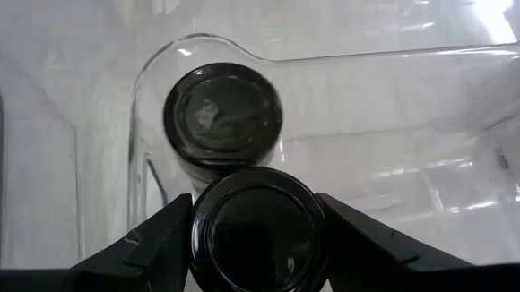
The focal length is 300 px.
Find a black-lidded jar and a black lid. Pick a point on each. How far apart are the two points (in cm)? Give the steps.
Black-lidded jar: at (221, 110), depth ≈ 10.5 cm
Black lid: at (260, 259), depth ≈ 8.9 cm
Offset in the image plane ≈ 4.9 cm
Depth offset = 10.5 - 8.9 = 1.6 cm
Total distance = √(offset in the image plane² + depth offset²) = √(4.9² + 1.6²) = 5.2 cm
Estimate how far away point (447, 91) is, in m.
0.234
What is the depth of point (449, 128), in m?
0.225
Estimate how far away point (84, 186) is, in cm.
21.3
